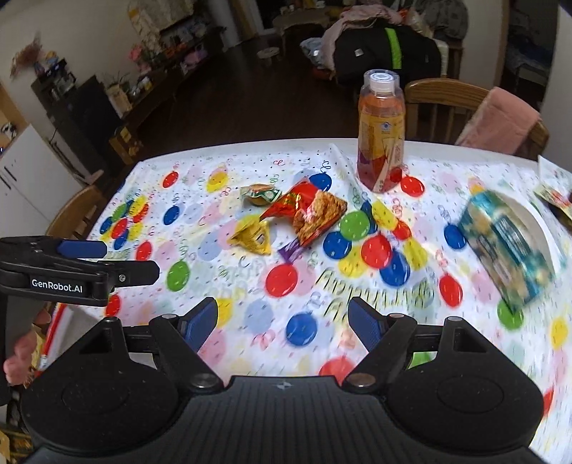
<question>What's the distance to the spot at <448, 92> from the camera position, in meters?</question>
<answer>0.538 m or so.</answer>
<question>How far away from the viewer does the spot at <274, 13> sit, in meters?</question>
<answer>It's about 3.335 m away.</answer>
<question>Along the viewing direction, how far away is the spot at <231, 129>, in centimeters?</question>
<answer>About 190.4 cm from the camera.</answer>
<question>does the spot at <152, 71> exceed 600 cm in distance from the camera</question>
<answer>no</answer>
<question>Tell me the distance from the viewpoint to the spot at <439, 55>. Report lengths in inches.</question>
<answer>Roughly 44.8 in.</answer>
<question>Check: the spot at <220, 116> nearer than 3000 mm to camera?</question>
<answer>yes</answer>
